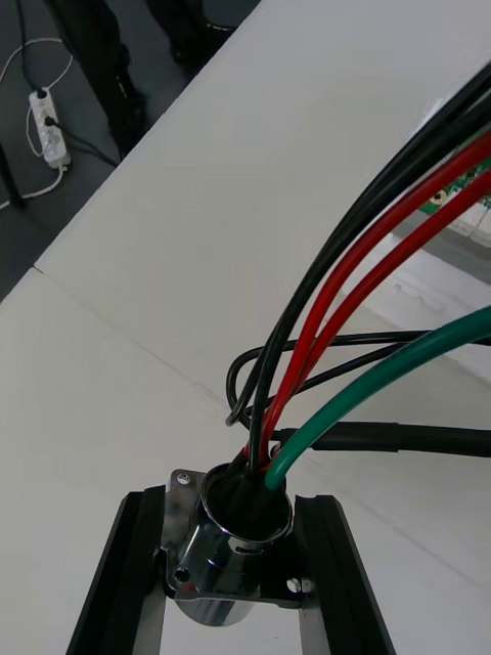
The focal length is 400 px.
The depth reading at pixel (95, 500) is 32.5 cm.
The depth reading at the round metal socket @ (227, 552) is 8.8 cm.
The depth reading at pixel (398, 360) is 6.7 cm.
